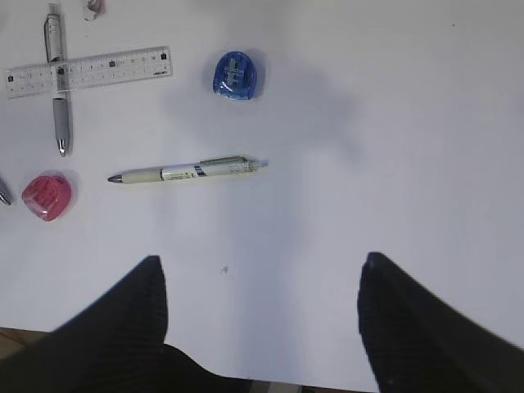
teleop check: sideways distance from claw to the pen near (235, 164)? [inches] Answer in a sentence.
Seen from the wrist camera, the pen near (235, 164) is offset from the fingertips by 0.7 in left.
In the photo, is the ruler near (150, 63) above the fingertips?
Yes.
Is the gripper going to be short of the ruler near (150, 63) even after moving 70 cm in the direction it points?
no
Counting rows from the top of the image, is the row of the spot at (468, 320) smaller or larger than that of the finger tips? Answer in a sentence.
The row number is larger for the spot at (468, 320).
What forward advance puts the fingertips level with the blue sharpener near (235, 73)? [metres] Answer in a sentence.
Looking down the gripper's axis, the fingertips are behind the blue sharpener near (235, 73) by 0.263 m.
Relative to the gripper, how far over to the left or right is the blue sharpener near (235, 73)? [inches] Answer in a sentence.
I need to move sideways to line up with the blue sharpener near (235, 73), and the move is 0.6 in left.
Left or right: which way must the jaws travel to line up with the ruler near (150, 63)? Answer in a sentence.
The side of the gripper that the ruler near (150, 63) is on is the left.
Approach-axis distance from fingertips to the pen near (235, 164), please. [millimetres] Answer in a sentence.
To be level with the pen near (235, 164), the gripper must still advance 237 mm.
